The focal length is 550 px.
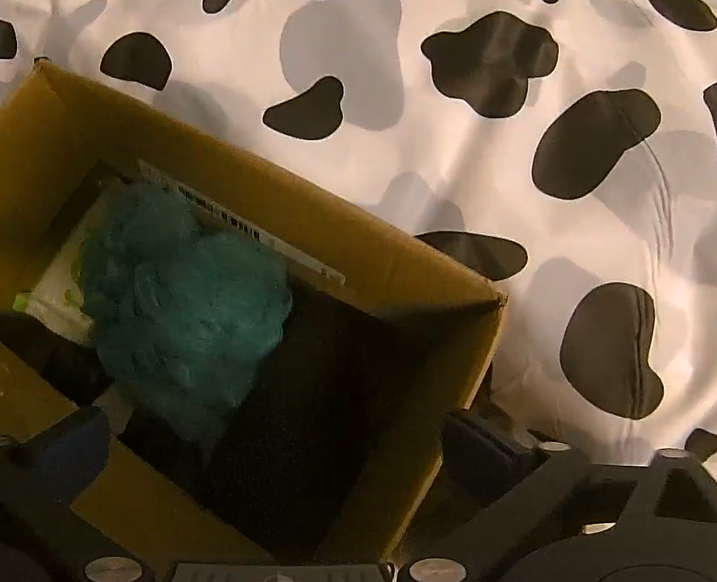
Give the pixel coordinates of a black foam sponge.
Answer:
(285, 432)

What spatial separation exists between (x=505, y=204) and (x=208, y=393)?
177mm

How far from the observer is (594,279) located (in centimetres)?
24.7

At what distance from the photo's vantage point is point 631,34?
27.4cm

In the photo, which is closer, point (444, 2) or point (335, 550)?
point (335, 550)

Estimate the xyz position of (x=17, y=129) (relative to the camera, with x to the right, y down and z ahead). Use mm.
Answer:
(-179, -87, 244)

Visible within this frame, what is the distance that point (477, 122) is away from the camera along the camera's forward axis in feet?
0.84

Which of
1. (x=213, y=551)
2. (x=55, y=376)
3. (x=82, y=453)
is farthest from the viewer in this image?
(x=55, y=376)

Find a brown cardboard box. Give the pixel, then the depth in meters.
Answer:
[7,151], 0.244 meters

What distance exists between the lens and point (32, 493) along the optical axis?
67mm

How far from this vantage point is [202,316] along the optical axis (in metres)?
0.26

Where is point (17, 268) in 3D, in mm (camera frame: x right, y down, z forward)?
(-211, -14, 297)

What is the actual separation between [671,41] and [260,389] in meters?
0.32

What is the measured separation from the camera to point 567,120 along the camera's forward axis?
255mm

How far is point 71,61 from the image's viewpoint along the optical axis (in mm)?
285

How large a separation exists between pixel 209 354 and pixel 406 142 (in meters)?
0.14

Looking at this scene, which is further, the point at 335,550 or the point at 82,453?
the point at 335,550

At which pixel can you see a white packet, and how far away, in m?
(63, 278), 0.325 m

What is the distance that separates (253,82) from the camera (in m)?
0.27

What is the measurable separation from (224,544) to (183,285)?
0.414 ft

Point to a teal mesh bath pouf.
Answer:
[183, 306]
